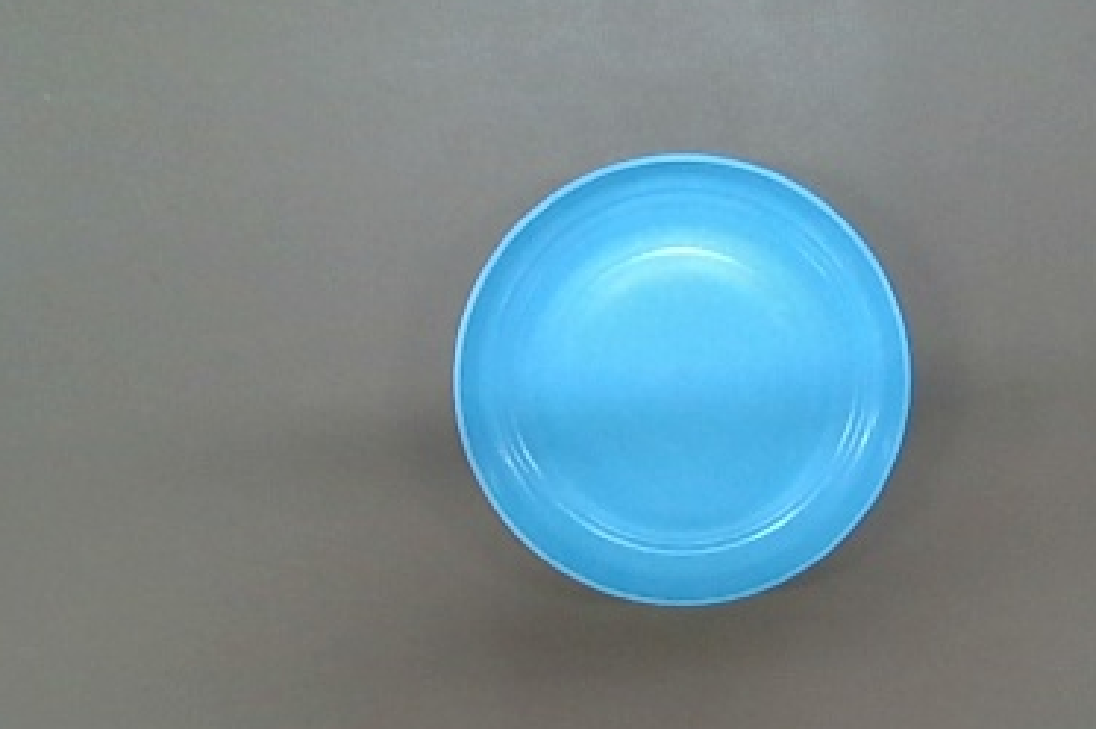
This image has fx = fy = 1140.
Looking at the blue plate @ (680,380), how wide is it? Answer: approximately 19.8 centimetres
how far away is the blue plate @ (680,380) from the camera in this shot Answer: approximately 50.9 centimetres
